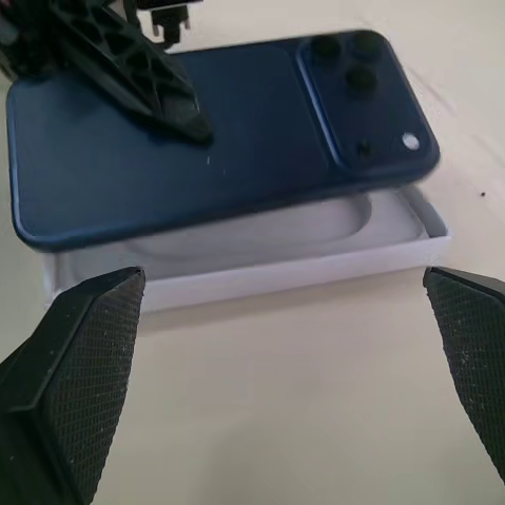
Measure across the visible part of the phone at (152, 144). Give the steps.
Real size: about 16.7 cm
Edge pixels: (10, 171), (413, 95)
Size in the image = sqrt((413 - 10)^2 + (171 - 95)^2) = 410 px
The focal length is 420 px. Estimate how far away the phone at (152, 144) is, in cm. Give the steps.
Depth = focal length * real size / size in the image = 420 * 16.7 / 410 = 17.1 cm
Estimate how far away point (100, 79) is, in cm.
15.4
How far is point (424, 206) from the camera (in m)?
0.240
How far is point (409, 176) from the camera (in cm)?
17.1
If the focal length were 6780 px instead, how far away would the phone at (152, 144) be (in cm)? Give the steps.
Depth = focal length * real size / size in the image = 6780 * 16.7 / 410 = 276.2 cm
